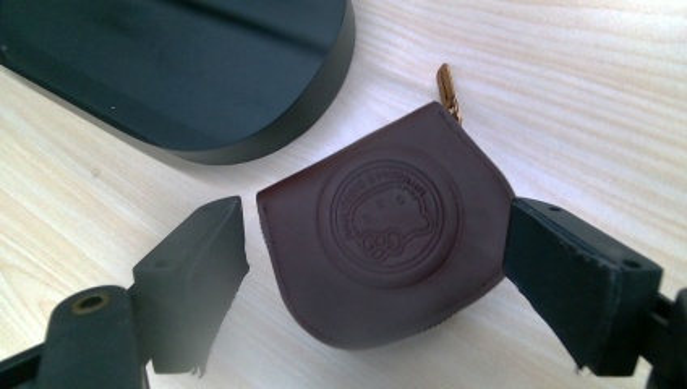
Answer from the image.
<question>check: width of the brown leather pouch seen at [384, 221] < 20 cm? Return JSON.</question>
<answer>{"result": true}</answer>
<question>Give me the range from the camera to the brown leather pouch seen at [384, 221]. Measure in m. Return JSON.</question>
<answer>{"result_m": 0.150}</answer>
